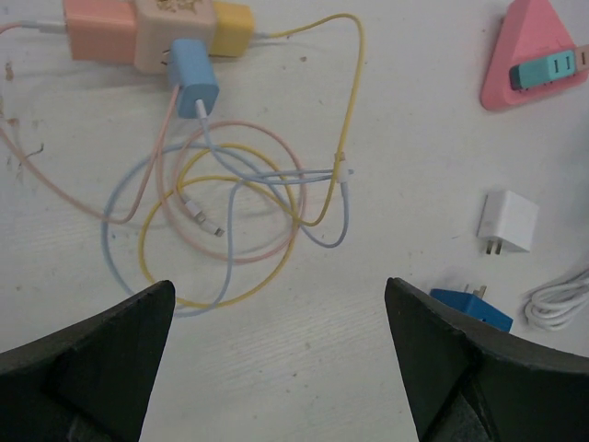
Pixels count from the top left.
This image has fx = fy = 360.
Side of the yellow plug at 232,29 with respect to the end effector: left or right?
left
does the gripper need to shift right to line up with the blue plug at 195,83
no
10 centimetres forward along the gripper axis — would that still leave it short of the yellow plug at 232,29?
yes
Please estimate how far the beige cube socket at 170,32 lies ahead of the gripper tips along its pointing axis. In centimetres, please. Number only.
19.5
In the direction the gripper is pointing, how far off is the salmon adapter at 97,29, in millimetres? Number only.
182
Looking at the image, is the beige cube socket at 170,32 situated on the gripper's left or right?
left
